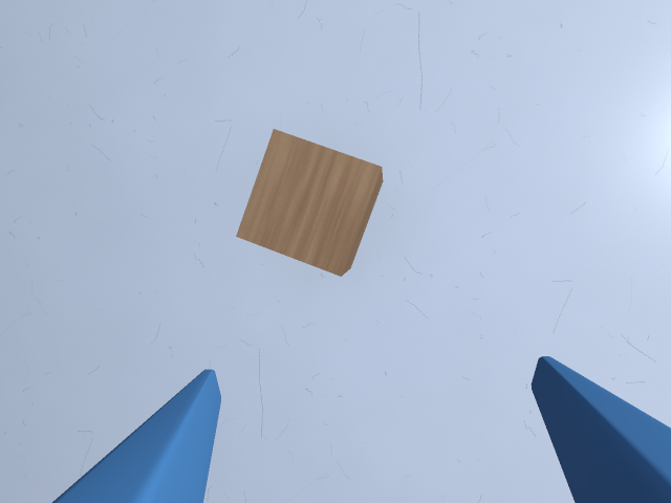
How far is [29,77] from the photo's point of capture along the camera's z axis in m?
0.232

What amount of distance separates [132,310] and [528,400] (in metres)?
0.207

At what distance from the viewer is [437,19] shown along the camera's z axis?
20.5cm

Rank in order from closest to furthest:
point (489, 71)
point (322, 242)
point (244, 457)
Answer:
point (322, 242) → point (489, 71) → point (244, 457)

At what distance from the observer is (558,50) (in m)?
0.199

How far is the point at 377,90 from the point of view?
8.26 inches

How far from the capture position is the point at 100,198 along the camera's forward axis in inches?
9.03

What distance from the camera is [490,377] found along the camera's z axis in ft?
0.683

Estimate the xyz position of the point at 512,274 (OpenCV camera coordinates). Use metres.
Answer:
(0.085, 0.011, 0.205)

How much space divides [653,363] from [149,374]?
0.819 feet

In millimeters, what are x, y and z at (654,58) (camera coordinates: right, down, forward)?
(145, -88, 194)

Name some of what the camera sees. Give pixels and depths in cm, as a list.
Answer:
- cube (310,202): 16.9 cm

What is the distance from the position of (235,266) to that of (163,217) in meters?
0.047

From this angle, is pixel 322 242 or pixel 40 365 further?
pixel 40 365

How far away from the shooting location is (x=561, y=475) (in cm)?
20.6

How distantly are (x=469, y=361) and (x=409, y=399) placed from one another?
0.035 m

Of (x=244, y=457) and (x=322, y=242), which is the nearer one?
(x=322, y=242)

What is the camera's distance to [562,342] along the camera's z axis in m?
0.203
